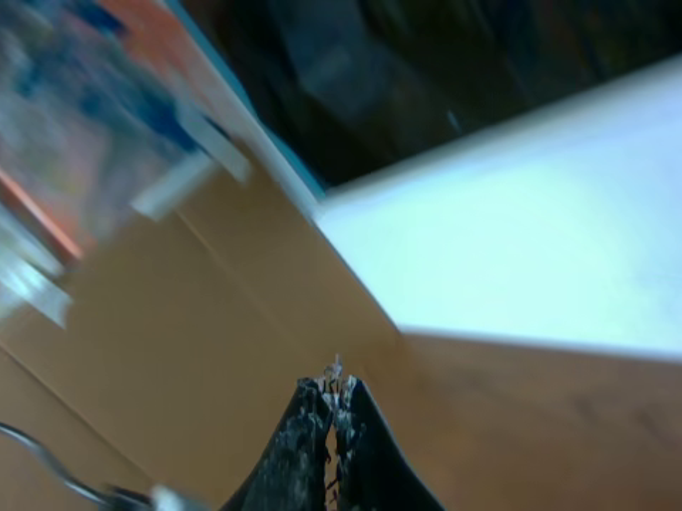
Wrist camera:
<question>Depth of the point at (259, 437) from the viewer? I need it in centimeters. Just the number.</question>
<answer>99.0</answer>
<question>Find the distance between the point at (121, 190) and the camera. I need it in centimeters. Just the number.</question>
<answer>90.5</answer>
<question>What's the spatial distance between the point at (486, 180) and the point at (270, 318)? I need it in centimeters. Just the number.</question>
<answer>57.4</answer>
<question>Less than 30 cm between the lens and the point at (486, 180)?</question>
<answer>no</answer>
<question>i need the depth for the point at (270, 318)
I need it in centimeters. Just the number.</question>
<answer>102.8</answer>
